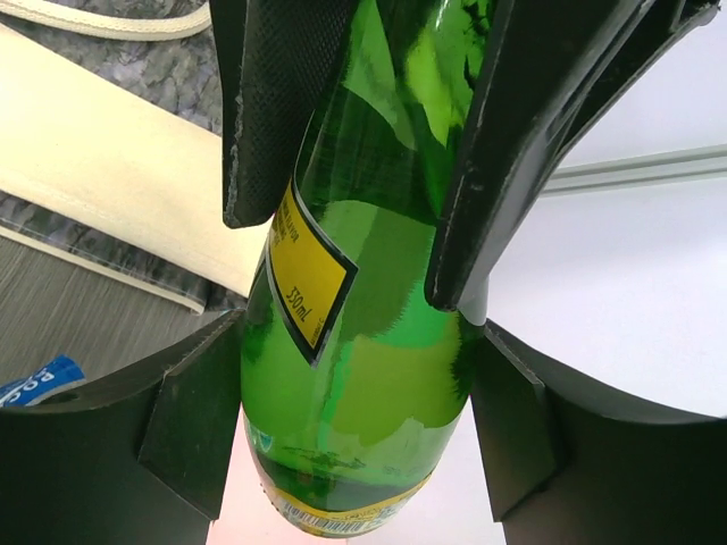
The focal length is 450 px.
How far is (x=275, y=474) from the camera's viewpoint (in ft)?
0.401

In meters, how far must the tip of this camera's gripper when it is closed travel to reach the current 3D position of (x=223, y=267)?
0.177

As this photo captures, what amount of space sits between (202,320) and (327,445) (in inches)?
13.47

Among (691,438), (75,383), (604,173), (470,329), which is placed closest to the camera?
(691,438)

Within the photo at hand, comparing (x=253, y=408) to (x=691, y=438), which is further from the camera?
(x=253, y=408)

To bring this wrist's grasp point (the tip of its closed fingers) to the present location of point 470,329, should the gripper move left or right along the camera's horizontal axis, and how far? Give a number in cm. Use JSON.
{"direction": "right", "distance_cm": 2.9}

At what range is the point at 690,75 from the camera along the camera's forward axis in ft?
1.570

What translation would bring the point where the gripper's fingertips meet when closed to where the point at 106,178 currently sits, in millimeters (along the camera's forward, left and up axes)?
(117, 154, 74)

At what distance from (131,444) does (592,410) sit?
0.245 ft

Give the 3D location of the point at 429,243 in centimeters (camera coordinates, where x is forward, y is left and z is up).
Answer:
(8.9, -1.3, 0.6)

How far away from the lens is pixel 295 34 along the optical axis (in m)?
0.081

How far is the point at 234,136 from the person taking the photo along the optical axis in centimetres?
9.2

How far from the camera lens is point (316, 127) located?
8.7cm

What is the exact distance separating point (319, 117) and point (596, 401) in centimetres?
7.1

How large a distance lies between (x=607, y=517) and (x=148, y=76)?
1.098ft

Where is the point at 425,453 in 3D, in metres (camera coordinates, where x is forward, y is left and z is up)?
(0.120, -0.016, -0.049)

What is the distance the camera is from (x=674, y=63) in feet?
1.545

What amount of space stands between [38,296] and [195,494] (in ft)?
0.947

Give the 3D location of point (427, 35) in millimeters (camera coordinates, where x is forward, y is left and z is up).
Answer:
(72, -10, 38)

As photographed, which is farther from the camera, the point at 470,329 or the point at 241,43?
the point at 470,329

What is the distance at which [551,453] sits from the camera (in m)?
0.081

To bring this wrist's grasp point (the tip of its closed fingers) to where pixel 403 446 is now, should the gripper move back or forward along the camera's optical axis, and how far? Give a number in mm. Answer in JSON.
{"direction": "back", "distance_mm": 35}

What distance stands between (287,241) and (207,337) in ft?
0.124

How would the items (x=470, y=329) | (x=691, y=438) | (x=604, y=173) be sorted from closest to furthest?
(x=691, y=438), (x=470, y=329), (x=604, y=173)

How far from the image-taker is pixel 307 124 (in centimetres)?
9.2

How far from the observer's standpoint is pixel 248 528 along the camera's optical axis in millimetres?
448

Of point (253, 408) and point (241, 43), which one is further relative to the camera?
point (253, 408)
